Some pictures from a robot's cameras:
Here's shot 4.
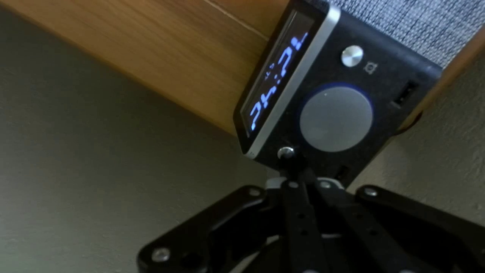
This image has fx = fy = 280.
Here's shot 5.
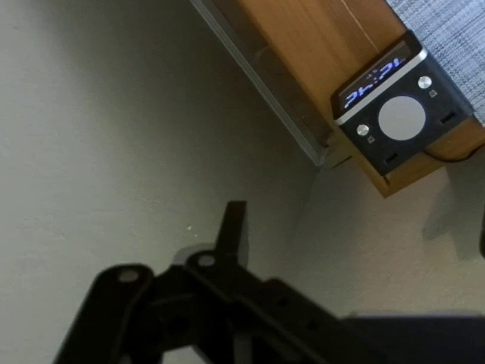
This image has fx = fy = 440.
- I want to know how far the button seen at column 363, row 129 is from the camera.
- 15.3 inches
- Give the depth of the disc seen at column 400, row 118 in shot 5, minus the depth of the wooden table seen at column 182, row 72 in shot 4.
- 6.3 inches
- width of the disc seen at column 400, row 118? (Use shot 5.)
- 1.6 inches
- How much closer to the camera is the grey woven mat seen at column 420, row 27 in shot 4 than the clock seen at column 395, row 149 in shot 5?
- 7.9 inches
